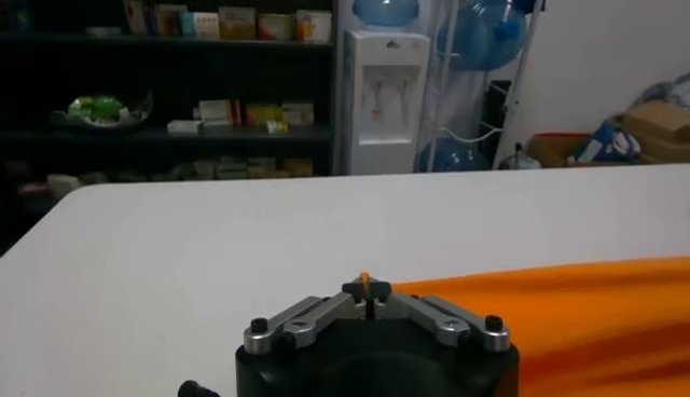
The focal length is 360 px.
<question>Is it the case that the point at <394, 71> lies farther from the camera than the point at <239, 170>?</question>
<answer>no</answer>
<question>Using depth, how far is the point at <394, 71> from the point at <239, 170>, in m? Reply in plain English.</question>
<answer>Best guess: 0.87 m.</answer>
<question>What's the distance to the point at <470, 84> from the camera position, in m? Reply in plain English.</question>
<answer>About 1.82 m from the camera.</answer>
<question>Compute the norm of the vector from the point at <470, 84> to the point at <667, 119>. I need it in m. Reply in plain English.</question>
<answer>Roughly 0.99 m in a straight line.</answer>
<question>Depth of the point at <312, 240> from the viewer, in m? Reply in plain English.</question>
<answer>Looks like 0.39 m.</answer>
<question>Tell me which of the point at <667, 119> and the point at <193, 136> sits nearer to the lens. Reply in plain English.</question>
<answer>The point at <193, 136>, by the look of it.</answer>
